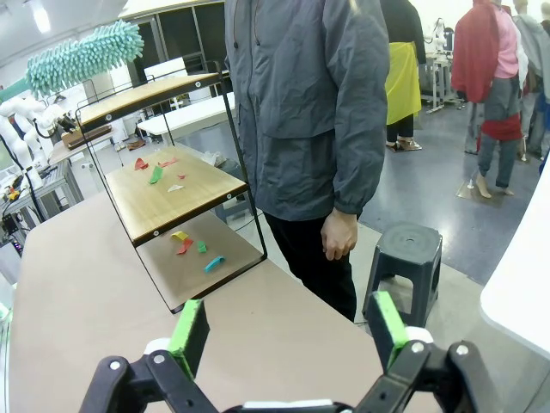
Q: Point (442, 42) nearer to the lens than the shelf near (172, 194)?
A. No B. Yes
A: A
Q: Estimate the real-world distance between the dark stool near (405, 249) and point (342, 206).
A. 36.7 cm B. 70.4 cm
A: B
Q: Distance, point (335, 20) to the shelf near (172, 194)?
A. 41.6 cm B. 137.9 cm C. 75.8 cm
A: A
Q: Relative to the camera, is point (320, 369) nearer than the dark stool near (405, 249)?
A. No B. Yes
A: B
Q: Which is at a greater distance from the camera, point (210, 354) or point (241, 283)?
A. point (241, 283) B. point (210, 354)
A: A
